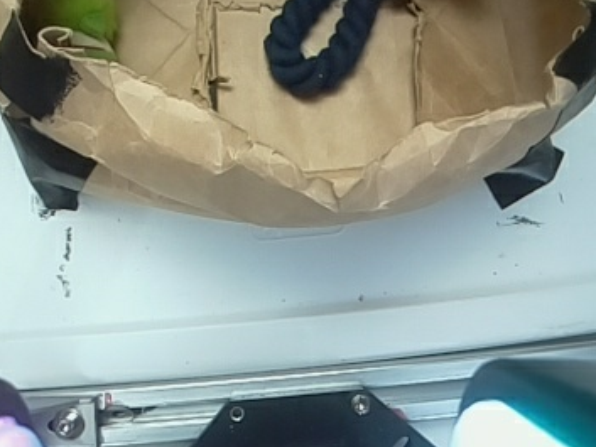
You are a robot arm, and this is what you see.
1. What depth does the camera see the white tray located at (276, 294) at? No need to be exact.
29 centimetres
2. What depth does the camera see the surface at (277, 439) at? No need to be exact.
26 centimetres
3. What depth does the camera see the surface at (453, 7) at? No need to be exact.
30 centimetres
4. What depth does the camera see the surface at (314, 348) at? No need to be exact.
29 centimetres
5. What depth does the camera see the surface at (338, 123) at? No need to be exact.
29 centimetres
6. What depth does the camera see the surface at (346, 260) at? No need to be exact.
29 centimetres
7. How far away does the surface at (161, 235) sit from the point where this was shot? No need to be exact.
28 centimetres
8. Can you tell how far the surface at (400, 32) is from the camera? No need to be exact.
30 centimetres
